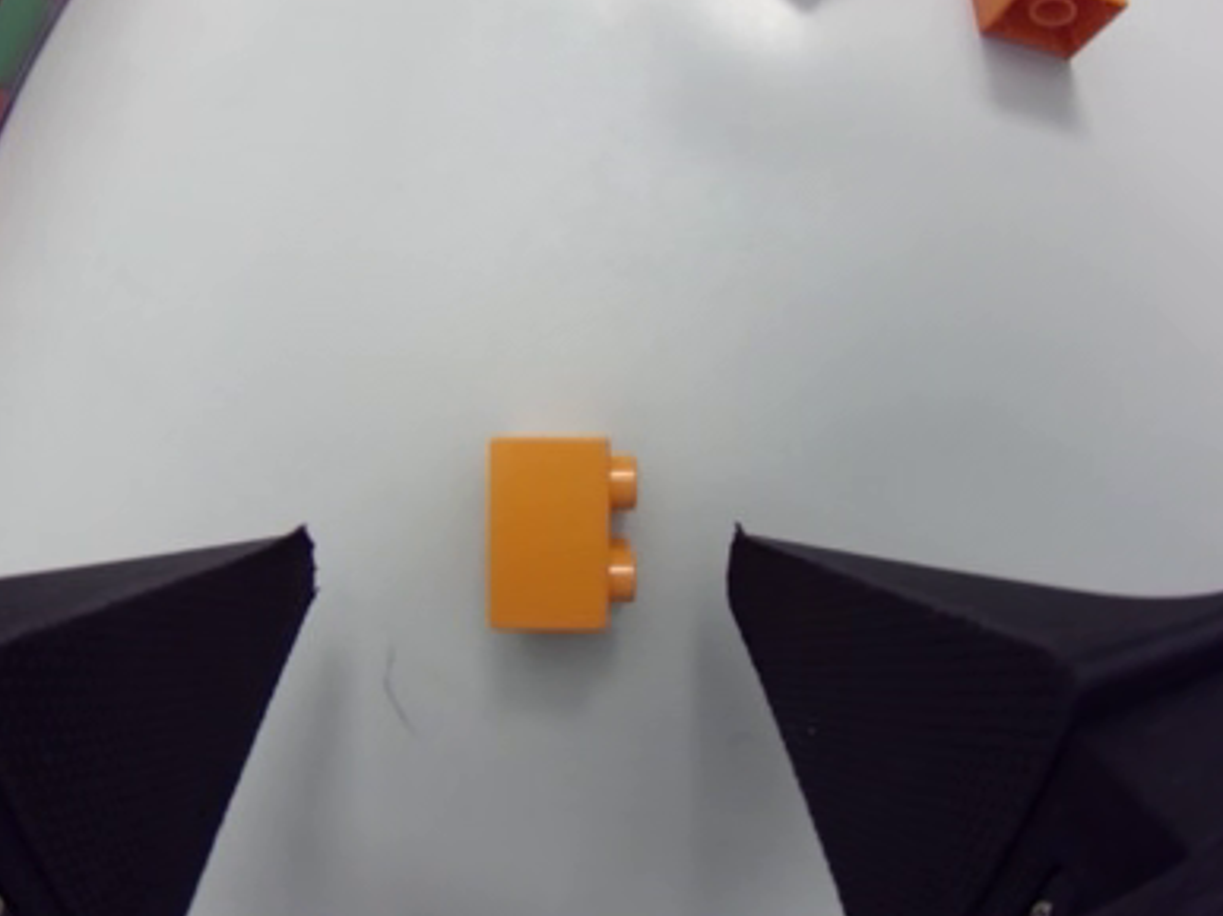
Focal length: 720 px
Using screen coordinates where y increases downward, is the dy needed to move a cursor from the orange brick seen at (559, 562) to the green brick seen at (17, 20) negative or positive?
a. positive
b. negative
-> b
With x counting up from the image's left edge, would assigning the green brick seen at (17, 20)'s x to the orange brick seen at (559, 562) by mistake give an x that is too large or too small?
a. too large
b. too small
-> b
After flipping this image so top swaps with bottom, is the green brick seen at (17, 20) on the left or right?
a. left
b. right
-> a
With image rows numbered from the top starting at zero, is the row number of the orange brick seen at (559, 562) smaller than that of the green brick seen at (17, 20)?
a. no
b. yes
-> a
